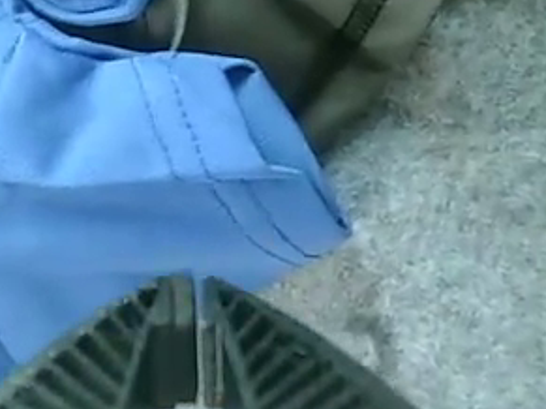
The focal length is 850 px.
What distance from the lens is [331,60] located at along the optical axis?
215 mm

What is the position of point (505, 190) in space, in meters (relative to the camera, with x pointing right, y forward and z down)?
(0.062, 0.230, -0.004)

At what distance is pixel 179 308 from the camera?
0.123m

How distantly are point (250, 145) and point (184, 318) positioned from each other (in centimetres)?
5.1

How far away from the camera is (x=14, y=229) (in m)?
0.172

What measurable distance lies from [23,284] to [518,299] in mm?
131

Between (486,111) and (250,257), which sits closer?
(250,257)

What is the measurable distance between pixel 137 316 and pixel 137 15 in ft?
0.270

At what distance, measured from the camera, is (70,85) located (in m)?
0.169

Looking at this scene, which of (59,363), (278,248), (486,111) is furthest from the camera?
(486,111)

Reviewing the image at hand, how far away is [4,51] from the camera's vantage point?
0.551ft

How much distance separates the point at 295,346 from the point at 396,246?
12.6 centimetres

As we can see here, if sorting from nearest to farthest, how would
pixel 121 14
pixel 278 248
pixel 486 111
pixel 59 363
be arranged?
pixel 59 363 < pixel 121 14 < pixel 278 248 < pixel 486 111

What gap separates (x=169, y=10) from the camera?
7.17 inches

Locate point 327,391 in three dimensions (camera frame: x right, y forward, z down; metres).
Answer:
(0.007, 0.105, 0.023)

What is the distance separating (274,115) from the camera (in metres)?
0.177

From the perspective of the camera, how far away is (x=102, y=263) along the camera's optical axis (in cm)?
18.4

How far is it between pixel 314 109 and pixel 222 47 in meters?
0.036

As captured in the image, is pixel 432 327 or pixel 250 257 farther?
pixel 432 327

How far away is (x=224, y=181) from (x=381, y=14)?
0.060 metres

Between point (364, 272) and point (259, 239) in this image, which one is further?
point (364, 272)

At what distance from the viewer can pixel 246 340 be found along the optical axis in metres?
0.116

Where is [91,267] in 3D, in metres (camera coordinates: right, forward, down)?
(-0.040, 0.184, 0.014)
